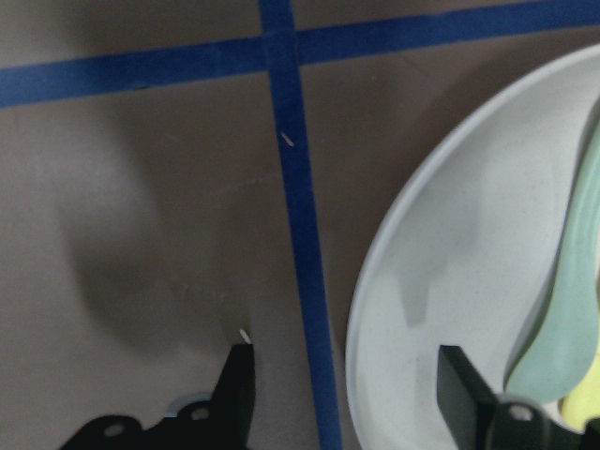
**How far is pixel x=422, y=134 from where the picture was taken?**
Pixel x=422, y=134 sits about 15.7 centimeters away.

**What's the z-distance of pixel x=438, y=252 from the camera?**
16.3 centimeters from the camera.

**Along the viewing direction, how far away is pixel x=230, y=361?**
Close to 14.0 centimeters.

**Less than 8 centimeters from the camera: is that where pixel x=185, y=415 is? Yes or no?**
no

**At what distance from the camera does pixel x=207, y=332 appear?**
Roughly 16.0 centimeters from the viewpoint.

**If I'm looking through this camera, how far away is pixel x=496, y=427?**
10.4 centimeters or so.

